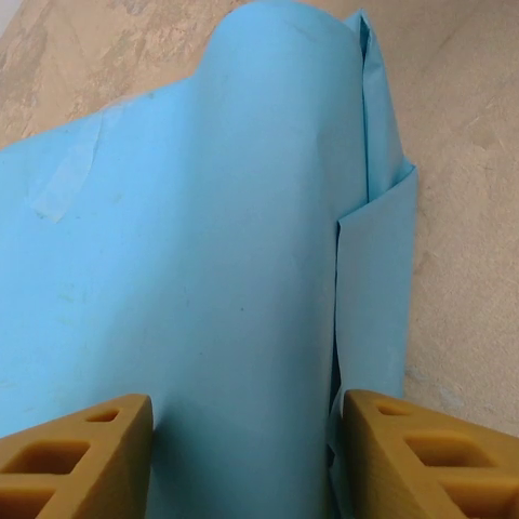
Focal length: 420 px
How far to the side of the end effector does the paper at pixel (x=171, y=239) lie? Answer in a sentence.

The horizontal offset in the image from the tool tip to the paper at pixel (x=171, y=239) is 20 millimetres to the left.

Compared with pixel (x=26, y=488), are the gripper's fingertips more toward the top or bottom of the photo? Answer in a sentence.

The gripper's fingertips are closer to the top edge than pixel (x=26, y=488).

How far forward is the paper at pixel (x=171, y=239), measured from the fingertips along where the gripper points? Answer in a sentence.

To be level with the paper at pixel (x=171, y=239), the gripper must still advance 32 millimetres.

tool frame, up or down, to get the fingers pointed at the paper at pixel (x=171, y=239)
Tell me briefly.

Go up.

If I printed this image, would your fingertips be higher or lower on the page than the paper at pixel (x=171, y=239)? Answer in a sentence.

In the image, the fingertips appear lower than the paper at pixel (x=171, y=239).

